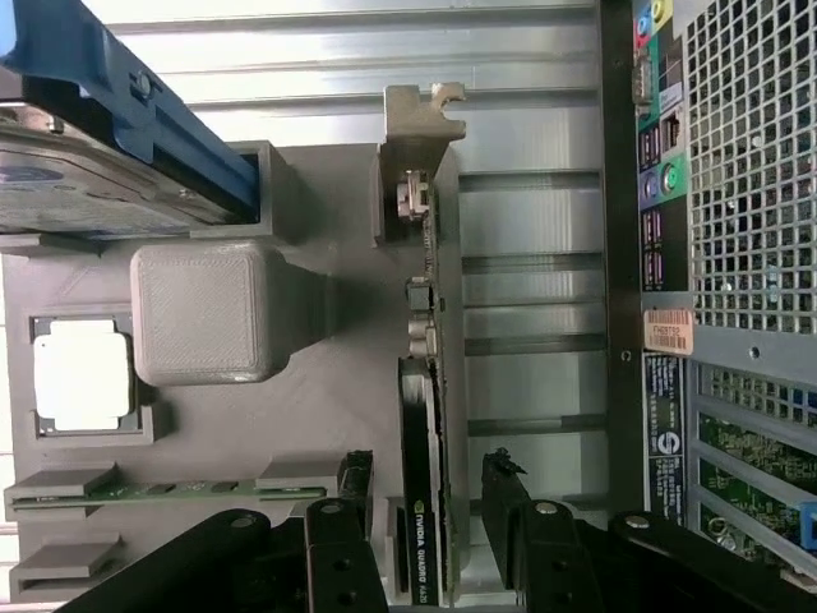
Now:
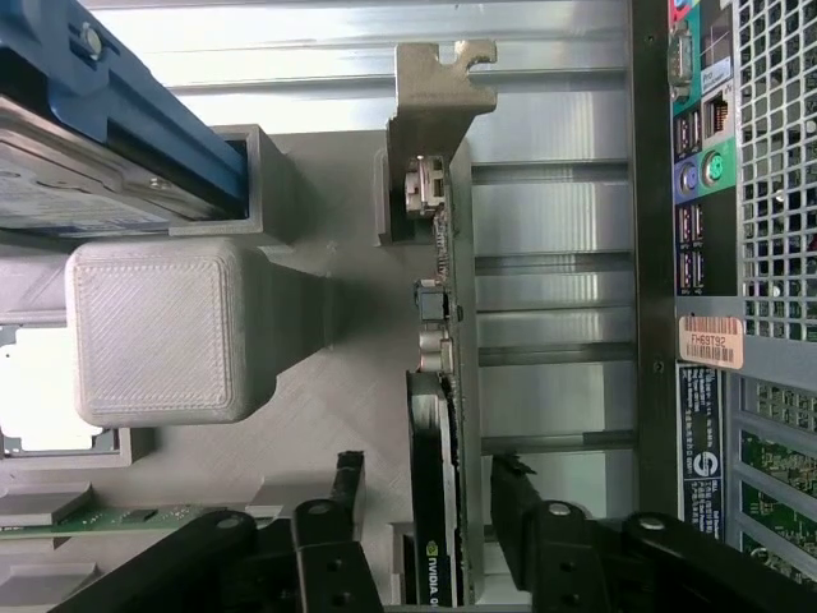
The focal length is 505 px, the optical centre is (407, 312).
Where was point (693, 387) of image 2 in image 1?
[657, 374]
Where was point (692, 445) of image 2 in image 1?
[656, 425]
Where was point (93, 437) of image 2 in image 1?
[119, 418]
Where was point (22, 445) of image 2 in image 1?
[55, 425]
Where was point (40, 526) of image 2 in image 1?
[73, 497]
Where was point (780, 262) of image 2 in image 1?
[721, 260]
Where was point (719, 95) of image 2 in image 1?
[673, 114]
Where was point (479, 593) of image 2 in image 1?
[465, 561]
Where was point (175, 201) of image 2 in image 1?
[198, 208]
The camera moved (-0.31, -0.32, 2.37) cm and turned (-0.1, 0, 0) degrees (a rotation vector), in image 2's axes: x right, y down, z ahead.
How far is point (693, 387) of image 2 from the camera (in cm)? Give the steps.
Match in image 1: (657, 374)
Lens distortion: small
Without the rotation = (657, 374) rotated by (0.1, 0, 0) degrees = (657, 373)
Parallax in x = 657 - 693 = -36 px
Pixels from centre = 657 - 407 = 250 px
Depth = (focal length × move right - pixels from centre × move ahead) / parallax = (505 × (-0.31) - 250 × 2.37) / (-36) = (-156.55 - 592.5) / (-36) = -749.05 / (-36) = 20.8 cm
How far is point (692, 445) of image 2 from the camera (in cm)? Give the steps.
Match in image 1: (656, 425)
Lens distortion: small
Without the rotation = (656, 425) rotated by (0.1, 0, 0) degrees = (656, 424)
Parallax in x = 656 - 692 = -36 px
Pixels from centre = 656 - 407 = 249 px
Depth = (focal length × move right - pixels from centre × move ahead) / parallax = (505 × (-0.31) - 249 × 2.37) / (-36) = (-156.55 - 590.13) / (-36) = -746.68 / (-36) = 20.7 cm
